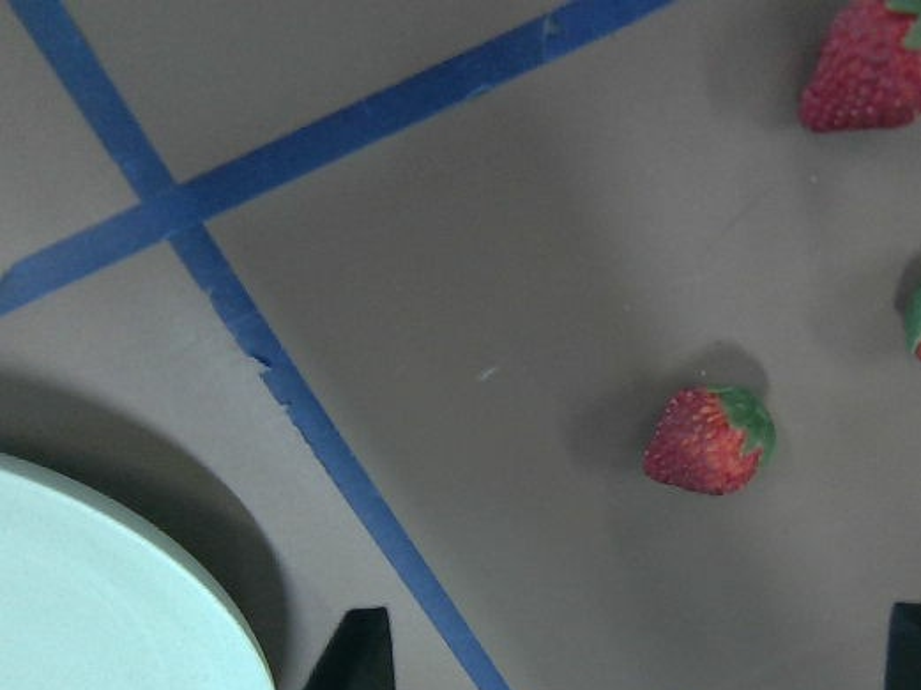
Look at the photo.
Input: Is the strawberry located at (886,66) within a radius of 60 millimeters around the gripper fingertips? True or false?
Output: false
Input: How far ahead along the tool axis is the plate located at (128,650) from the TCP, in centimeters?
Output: 7.7 centimeters
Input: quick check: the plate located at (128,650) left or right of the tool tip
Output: left
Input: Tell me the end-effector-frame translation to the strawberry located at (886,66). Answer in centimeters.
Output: 5.4 centimeters to the right, 10.9 centimeters up, 4.4 centimeters forward
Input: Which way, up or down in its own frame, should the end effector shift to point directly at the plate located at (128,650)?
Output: down
